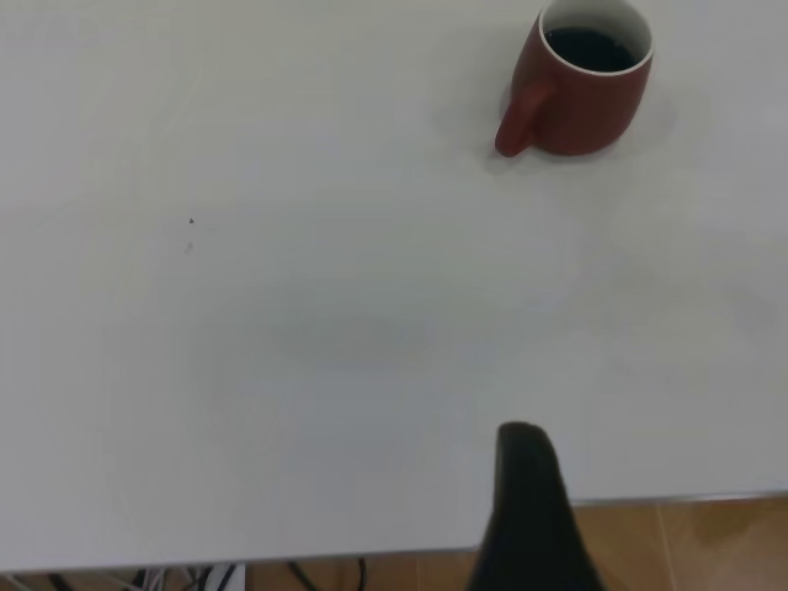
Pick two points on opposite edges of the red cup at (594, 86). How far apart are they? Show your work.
Actual size: about 8.6 cm
Edges: (517, 65), (639, 99)
Size in the image = sqrt((639 - 517)^2 + (99 - 65)^2) = 127 px
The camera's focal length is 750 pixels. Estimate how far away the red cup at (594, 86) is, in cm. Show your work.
Depth = focal length * actual size / size in the image = 750 * 8.6 / 127 = 50.8 cm
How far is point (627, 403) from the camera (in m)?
0.488
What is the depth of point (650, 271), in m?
0.531
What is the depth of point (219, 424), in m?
0.477
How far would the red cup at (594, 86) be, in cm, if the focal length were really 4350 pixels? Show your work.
Depth = focal length * actual size / size in the image = 4350 * 8.6 / 127 = 294.6 cm
